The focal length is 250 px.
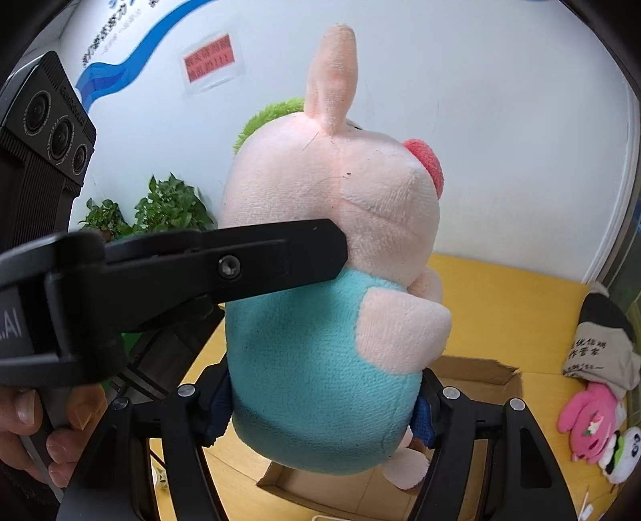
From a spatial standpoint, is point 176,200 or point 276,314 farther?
point 176,200

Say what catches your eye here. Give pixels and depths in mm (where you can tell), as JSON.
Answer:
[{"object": "pink plush", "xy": [589, 417]}, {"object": "panda toy", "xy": [625, 457]}, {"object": "open cardboard box", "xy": [477, 373], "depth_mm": 466}, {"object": "grey-black cloth bag", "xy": [601, 341]}]

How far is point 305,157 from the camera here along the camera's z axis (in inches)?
3.04

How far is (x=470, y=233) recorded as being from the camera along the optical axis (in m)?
0.685

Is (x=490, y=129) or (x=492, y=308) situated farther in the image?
(x=492, y=308)

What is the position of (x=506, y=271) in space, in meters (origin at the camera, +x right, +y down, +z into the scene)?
(0.666, -0.018, 0.687)

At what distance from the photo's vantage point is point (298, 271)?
0.069 metres

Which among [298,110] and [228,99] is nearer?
[298,110]

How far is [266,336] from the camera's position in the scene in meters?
0.083

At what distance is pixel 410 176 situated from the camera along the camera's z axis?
0.076 metres

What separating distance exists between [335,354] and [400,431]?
0.040 metres

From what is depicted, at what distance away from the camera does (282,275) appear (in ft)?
0.218

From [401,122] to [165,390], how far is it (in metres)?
1.629

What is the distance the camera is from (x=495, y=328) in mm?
552

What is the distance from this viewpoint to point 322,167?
78mm

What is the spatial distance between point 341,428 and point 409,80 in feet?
2.169

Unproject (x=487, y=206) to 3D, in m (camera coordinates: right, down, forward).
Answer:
(0.511, -0.211, 0.595)

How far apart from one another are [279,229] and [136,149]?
151.8cm
